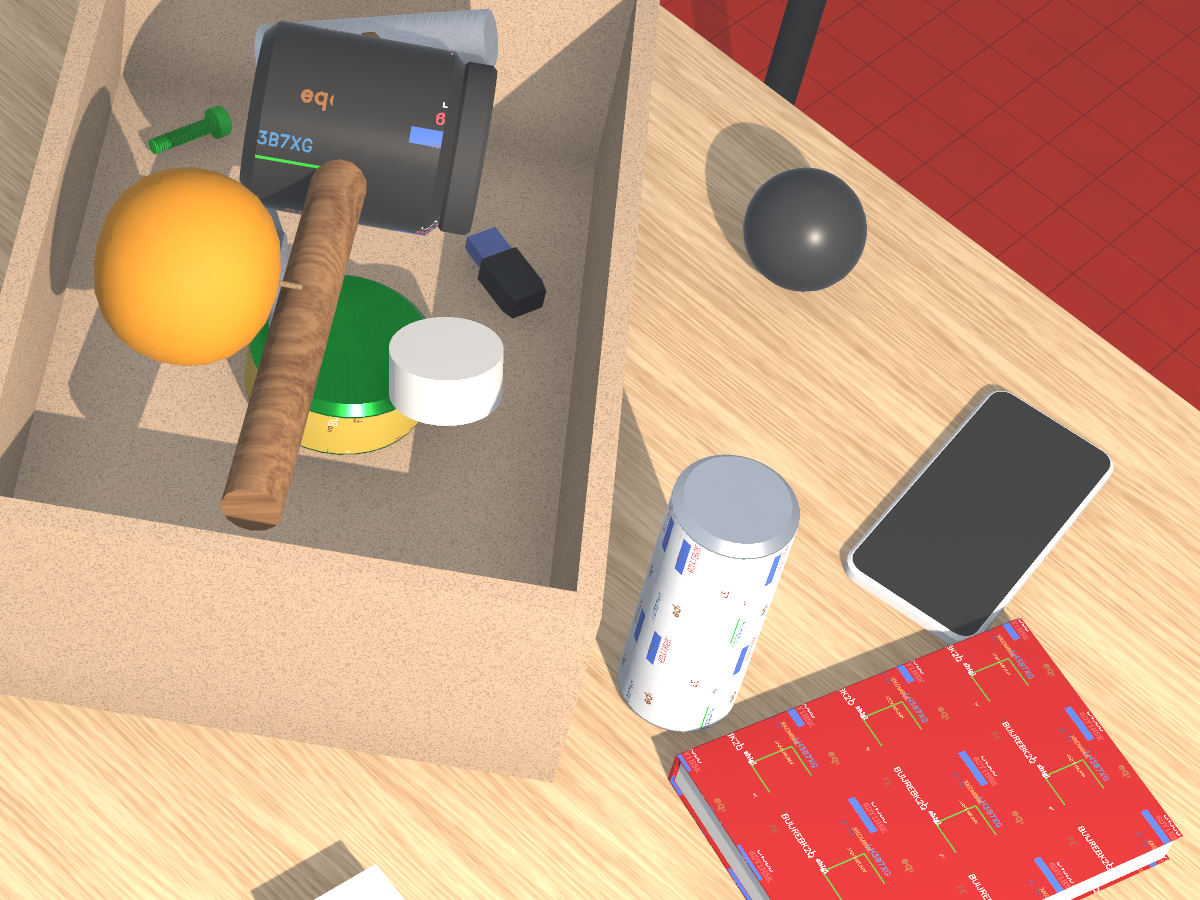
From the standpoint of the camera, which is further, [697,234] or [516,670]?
[697,234]

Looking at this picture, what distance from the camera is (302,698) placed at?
4.214 feet

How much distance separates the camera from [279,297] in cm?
132.4

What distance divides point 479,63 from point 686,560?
0.924 ft

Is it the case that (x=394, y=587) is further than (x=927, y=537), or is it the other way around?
(x=927, y=537)

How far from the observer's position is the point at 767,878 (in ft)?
4.208

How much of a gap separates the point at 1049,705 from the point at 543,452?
0.257 meters

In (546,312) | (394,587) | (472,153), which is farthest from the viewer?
(546,312)

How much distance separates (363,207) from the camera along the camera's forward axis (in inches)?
54.79

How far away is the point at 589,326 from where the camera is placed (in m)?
1.405

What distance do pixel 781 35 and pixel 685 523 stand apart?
1163 mm

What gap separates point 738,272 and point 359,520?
25.3 centimetres

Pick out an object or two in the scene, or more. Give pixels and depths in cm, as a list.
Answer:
- book (929, 787): 132.5 cm
- ball (805, 229): 147.7 cm

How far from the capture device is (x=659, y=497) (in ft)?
4.678

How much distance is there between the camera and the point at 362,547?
4.511ft

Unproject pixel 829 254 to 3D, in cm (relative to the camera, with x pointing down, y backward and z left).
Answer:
(-9.3, -148.2, -10.9)

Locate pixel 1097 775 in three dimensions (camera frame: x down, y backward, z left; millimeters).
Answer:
(141, -1345, -215)

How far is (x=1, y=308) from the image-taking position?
1.273 meters
